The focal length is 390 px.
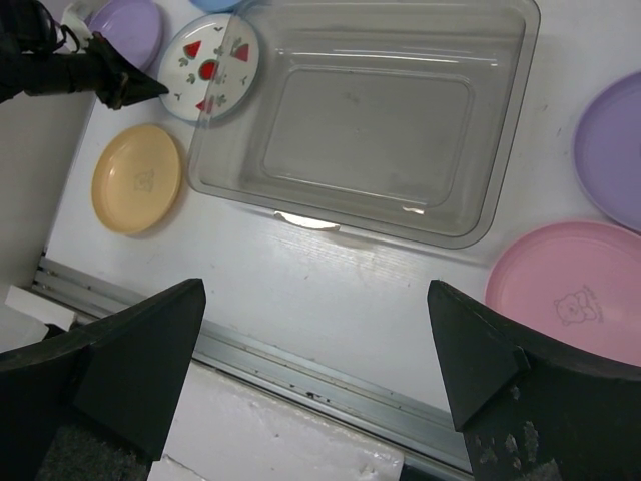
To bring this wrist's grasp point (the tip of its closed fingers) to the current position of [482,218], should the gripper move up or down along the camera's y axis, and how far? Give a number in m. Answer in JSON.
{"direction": "up", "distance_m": 0.039}

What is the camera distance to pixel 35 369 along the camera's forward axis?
0.07 m

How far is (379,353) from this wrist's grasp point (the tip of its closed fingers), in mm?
397

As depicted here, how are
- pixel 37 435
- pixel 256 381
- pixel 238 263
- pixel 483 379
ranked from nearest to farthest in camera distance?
pixel 37 435 < pixel 483 379 < pixel 256 381 < pixel 238 263

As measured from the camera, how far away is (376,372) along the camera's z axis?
0.51 meters

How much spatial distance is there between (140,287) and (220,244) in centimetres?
17.3

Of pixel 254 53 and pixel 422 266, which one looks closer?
pixel 422 266

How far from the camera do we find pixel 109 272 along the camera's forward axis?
2.298 feet

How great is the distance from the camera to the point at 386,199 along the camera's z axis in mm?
545

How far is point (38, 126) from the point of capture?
75.3cm

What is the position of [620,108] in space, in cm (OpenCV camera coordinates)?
(34.6, -15.3, 46.2)

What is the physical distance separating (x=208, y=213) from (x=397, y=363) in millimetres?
375

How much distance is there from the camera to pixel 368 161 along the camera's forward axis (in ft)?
1.85

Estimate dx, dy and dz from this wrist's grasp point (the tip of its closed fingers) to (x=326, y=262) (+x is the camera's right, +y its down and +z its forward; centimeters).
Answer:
(0.1, 1.6, 41.2)

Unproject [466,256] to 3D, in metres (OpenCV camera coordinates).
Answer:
(0.173, 0.023, 0.498)

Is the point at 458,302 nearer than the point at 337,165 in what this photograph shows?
Yes

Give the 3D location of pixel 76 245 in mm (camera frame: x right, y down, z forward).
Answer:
(-480, 14, 740)

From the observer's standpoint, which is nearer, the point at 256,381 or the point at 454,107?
the point at 454,107

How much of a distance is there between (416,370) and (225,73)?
567 mm

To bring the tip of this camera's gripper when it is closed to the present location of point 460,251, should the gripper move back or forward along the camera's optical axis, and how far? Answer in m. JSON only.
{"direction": "forward", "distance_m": 0.352}

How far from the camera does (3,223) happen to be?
2.411 ft

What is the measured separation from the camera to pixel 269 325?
0.58 meters

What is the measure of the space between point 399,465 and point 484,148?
41.4cm

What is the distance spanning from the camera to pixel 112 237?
0.71m

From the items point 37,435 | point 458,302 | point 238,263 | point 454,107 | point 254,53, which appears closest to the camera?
point 37,435

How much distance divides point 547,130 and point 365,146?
0.775 ft

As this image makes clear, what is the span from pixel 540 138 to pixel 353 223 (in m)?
0.26
